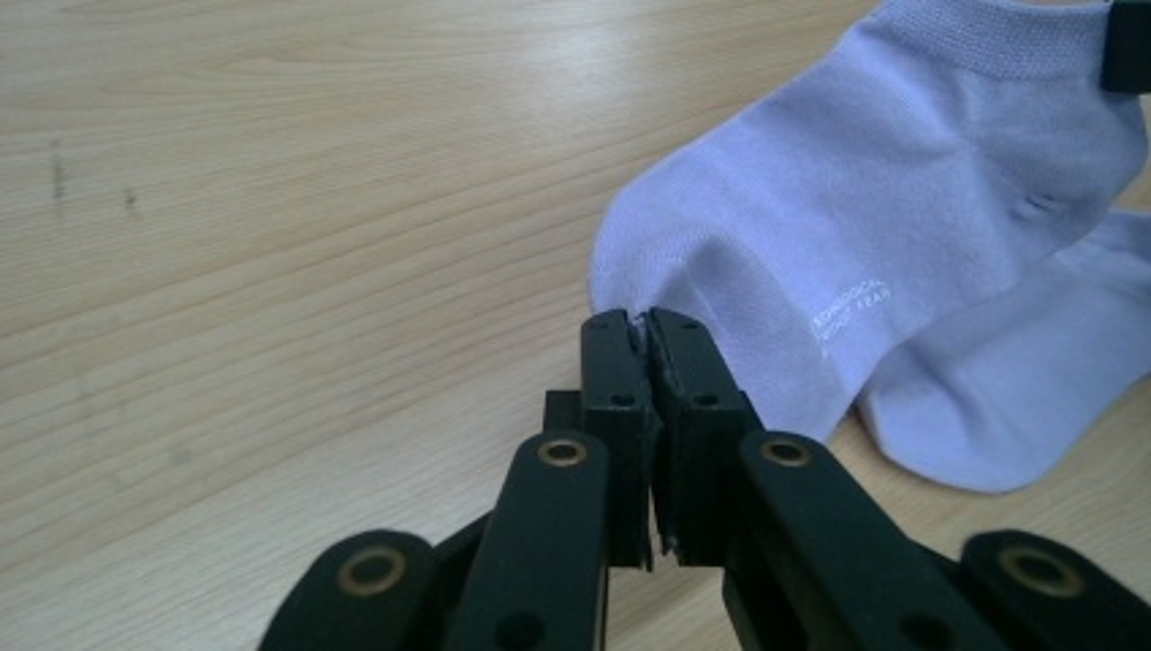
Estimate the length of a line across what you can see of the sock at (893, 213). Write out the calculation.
Physical size ≈ 7.8 cm
Opposite edges: (791, 82), (965, 304)
Size in the image = √((965 − 791)² + (304 − 82)²) = 282 px
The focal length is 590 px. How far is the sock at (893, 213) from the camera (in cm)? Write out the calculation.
Distance from the camera = focal length × physical size / size in the image = 590 × 7.8 / 282 = 16.3 cm
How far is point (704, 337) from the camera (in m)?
0.094
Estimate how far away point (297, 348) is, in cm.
18.7
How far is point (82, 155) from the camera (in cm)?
21.3
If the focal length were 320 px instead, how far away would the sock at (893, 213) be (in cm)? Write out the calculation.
Distance from the camera = focal length × physical size / size in the image = 320 × 7.8 / 282 = 8.9 cm
